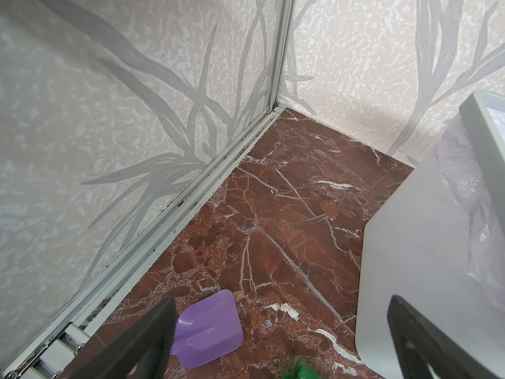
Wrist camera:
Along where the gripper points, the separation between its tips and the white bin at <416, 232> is 149 mm.
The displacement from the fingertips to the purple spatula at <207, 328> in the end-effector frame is 100 mm left, 207 mm down and 123 mm forward.
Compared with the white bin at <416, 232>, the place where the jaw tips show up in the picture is lower.
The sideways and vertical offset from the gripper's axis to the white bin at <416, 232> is 170 mm right and 76 mm down.
